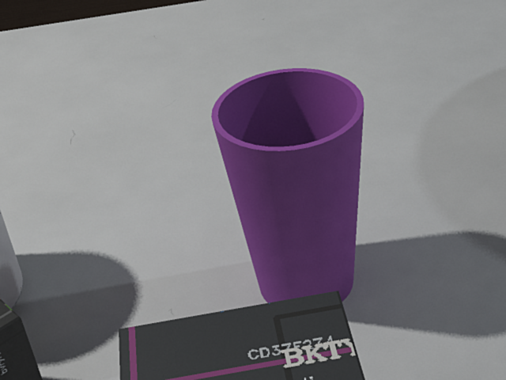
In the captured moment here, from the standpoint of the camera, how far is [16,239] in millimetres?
557

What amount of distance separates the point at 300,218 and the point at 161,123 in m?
0.222

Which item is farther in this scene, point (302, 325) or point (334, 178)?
point (334, 178)

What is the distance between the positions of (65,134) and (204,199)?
0.413ft

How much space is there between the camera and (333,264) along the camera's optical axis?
464 millimetres

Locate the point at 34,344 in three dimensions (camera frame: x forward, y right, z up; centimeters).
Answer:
(48.7, -10.8, -7.6)

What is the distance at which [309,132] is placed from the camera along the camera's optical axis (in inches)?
18.83

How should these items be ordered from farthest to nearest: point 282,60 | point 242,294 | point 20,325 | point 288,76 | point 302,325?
point 282,60
point 242,294
point 288,76
point 20,325
point 302,325

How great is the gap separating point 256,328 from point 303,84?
0.199 m

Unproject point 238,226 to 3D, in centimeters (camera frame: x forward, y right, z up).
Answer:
(54.3, -0.8, -2.0)

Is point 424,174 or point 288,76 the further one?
point 424,174

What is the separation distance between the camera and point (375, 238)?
52.2 centimetres

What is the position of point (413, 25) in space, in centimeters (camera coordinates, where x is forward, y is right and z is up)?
(70.3, 11.5, 11.7)

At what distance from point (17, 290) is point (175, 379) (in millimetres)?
252

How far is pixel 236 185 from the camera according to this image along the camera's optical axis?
0.443 m

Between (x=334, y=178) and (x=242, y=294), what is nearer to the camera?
(x=334, y=178)

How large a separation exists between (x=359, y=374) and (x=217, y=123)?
0.188 meters

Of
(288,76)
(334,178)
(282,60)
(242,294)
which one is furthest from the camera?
(282,60)

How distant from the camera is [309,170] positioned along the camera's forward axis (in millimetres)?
420

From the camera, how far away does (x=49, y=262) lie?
53.7 cm

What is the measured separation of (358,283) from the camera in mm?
495

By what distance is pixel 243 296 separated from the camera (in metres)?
0.498
